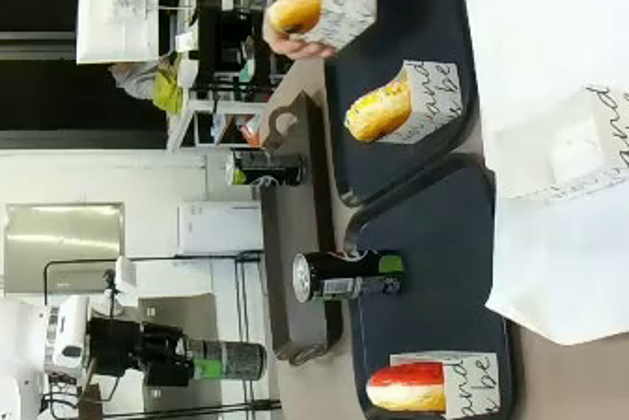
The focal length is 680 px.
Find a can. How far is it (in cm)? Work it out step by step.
Position in the image: (323, 277)
Edge pixels: (293, 277), (401, 274)
Size in the image = sqrt((401 - 293)**2 + (277 - 274)**2) = 108 px
True size ~ 10.9 cm
Depth = focal length * true size / size in the image = 680 * 10.9 / 108 = 68.6 cm
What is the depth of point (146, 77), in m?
2.71
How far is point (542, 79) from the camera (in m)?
0.44
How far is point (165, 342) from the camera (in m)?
0.78
